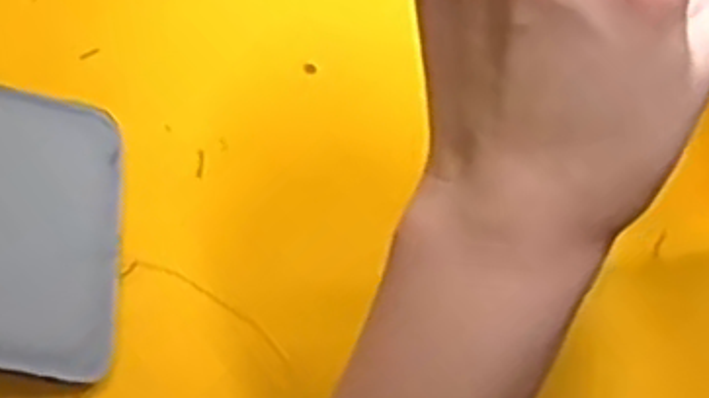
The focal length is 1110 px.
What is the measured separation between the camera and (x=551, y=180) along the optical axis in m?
0.295

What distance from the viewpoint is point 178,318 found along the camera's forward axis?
1.559ft

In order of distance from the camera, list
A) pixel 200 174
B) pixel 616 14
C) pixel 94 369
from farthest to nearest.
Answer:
pixel 200 174, pixel 94 369, pixel 616 14

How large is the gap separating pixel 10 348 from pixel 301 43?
20.5 centimetres

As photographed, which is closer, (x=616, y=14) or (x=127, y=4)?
(x=616, y=14)

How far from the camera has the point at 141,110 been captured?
510 mm

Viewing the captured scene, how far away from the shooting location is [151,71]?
522 millimetres

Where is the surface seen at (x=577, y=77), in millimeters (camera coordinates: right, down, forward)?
(53, -30, 280)

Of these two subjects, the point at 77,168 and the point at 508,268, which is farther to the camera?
the point at 77,168

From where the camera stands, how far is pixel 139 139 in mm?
503

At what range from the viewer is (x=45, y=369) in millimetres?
438

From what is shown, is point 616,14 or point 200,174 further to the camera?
point 200,174

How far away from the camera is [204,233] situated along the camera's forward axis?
1.616ft

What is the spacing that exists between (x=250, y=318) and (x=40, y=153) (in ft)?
0.382

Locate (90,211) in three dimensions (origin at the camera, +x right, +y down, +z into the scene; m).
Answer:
(-0.114, 0.006, 0.475)

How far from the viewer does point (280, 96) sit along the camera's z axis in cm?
52.8

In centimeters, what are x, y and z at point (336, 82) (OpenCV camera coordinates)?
(-0.9, -5.6, 53.7)

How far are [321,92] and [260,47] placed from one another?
37 millimetres

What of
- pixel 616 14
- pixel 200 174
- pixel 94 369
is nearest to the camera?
pixel 616 14

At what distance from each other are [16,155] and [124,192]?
5.1cm

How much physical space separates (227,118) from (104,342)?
4.84 inches

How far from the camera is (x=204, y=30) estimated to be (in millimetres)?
537

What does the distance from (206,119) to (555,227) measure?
252 millimetres
